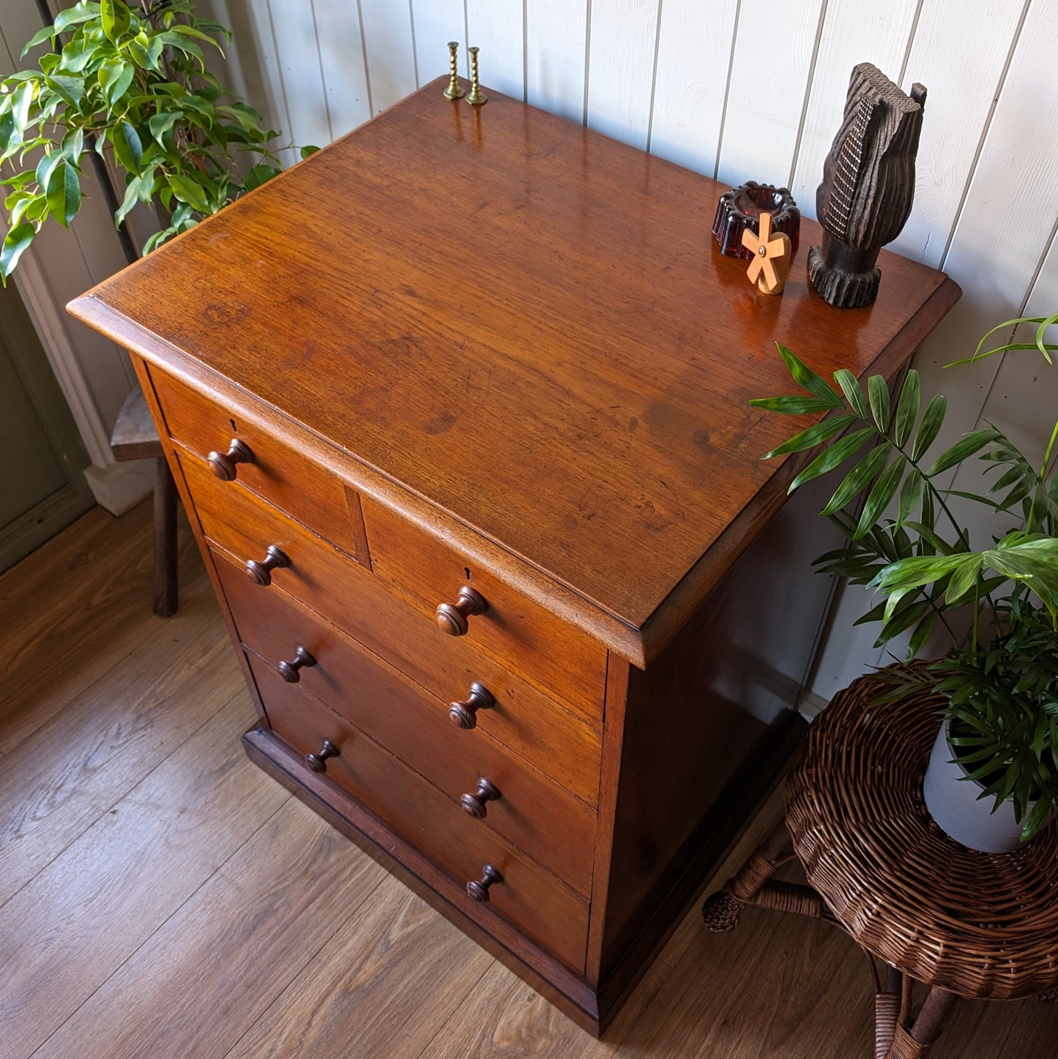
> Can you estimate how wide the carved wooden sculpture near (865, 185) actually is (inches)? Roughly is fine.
Around 3 in, I'd say.
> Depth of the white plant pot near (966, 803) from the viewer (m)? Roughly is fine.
Maybe 1.57 m.
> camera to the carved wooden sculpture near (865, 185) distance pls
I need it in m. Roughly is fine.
Estimated at 1.43 m.
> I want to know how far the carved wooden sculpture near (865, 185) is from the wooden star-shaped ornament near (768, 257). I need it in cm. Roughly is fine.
Roughly 12 cm.
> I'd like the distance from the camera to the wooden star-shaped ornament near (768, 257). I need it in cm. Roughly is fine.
It's 151 cm away.
